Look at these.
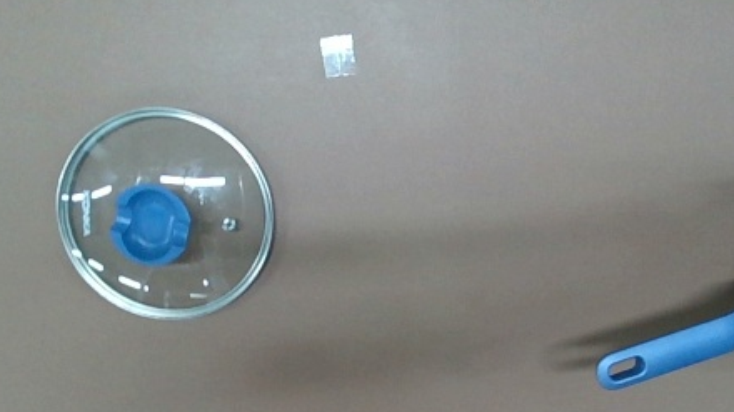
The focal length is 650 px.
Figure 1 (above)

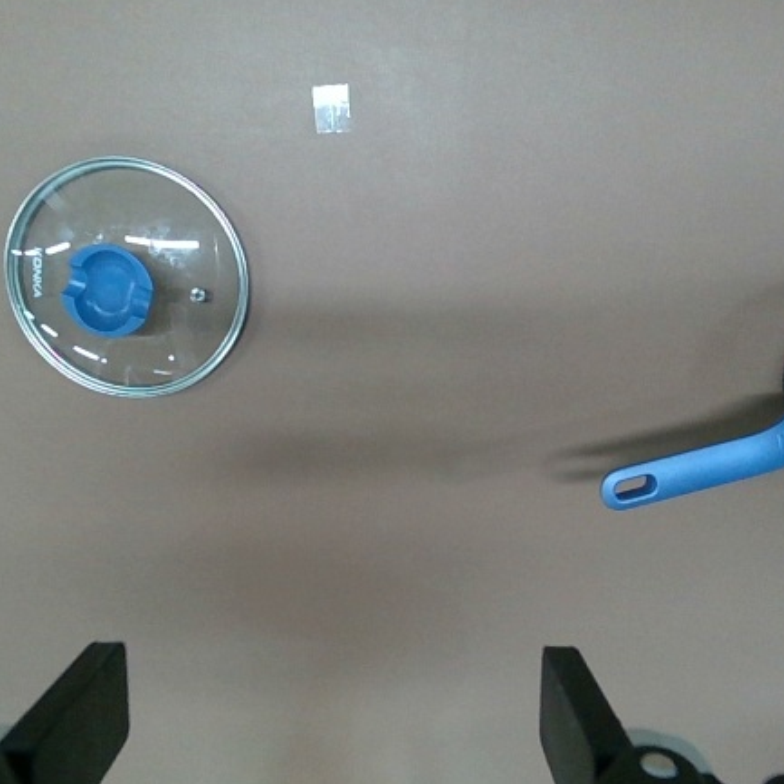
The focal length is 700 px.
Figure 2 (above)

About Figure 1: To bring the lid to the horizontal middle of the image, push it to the right.
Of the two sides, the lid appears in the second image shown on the left.
